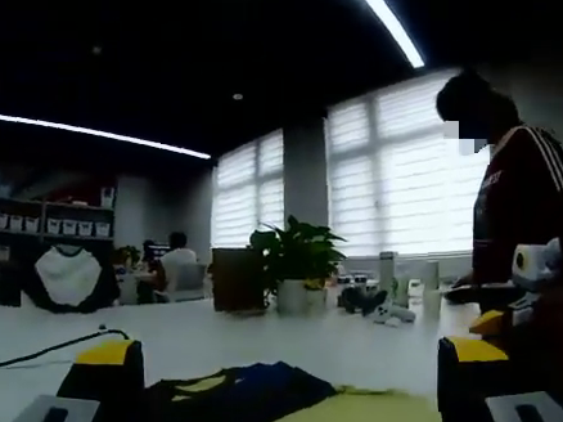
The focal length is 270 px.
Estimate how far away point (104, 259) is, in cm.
98.0
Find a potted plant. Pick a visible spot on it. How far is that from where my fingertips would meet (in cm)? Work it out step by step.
Where the fingertips would meet: at (288, 327), depth ≈ 12.4 cm
Potted plant: at (300, 252), depth ≈ 100.1 cm
Forward = object depth − fingertip depth = 100.1 − 12.4 = 87.7 cm
Right of the fingertips ≈ 2.7 cm
Down from the fingertips ≈ 6.0 cm
Distance = √(forward² + right² + down²) = √(87.7² + 2.7² + 6.0²) = 87.9 cm
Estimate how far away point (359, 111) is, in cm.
275.4
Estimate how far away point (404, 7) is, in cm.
154.5
